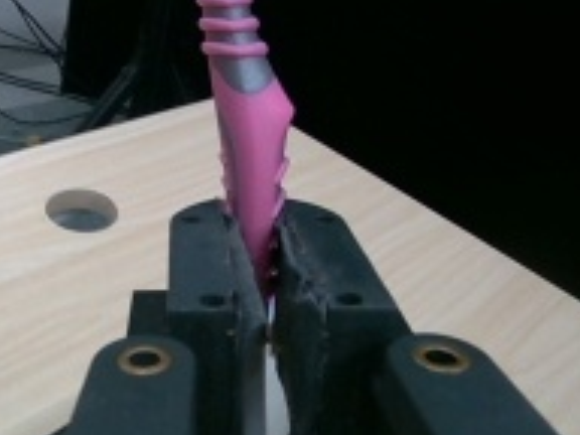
- Say whether the spot at pixel [128, 128] is located less than 100 centimetres from the camera that shot this.
= Yes.
- Say whether the spot at pixel [64, 70] is located less than 90 centimetres from the camera that shot this.
= No.
- Say whether the spot at pixel [185, 179] is located less than 85 centimetres from the camera that shot this.
= Yes.
- Say whether the spot at pixel [40, 113] is located less than 100 centimetres from the camera that shot this.
= No.
